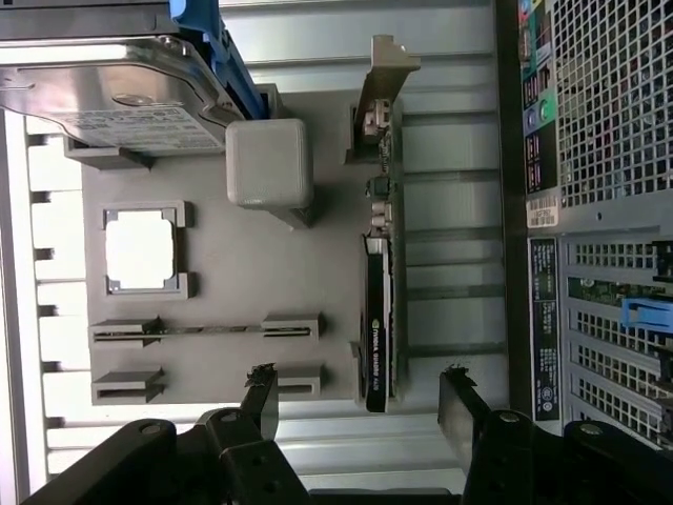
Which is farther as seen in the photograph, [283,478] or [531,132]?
[531,132]

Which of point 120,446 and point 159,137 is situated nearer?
point 120,446

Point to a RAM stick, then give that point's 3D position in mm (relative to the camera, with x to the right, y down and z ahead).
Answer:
[201,329], at (-87, 47, 267)

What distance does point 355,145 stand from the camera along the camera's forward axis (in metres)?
0.25

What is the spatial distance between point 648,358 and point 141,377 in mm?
285

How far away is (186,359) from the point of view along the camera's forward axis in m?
0.28

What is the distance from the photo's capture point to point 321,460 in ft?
0.94

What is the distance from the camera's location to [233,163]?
0.14 metres

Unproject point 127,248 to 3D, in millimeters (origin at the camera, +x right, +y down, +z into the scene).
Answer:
(-133, -6, 264)

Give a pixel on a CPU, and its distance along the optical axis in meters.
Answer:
(142, 247), 0.264 meters

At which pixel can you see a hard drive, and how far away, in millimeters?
(106, 100), 169 millimeters

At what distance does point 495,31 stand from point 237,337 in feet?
0.86

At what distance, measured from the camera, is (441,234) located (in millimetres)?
283

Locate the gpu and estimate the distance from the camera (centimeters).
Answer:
(378, 317), 20.6 centimeters

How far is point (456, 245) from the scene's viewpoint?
283 millimetres

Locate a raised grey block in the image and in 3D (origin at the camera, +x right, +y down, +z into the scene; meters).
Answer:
(268, 162), at (-0.022, -0.032, 0.139)

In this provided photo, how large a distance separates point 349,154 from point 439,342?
141 mm

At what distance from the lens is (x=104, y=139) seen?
0.744ft

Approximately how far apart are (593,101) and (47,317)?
1.176 feet

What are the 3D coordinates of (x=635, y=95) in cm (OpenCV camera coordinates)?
(12.4, -6.7, 16.9)

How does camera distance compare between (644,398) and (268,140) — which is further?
(644,398)

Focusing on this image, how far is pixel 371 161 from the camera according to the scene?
0.27m
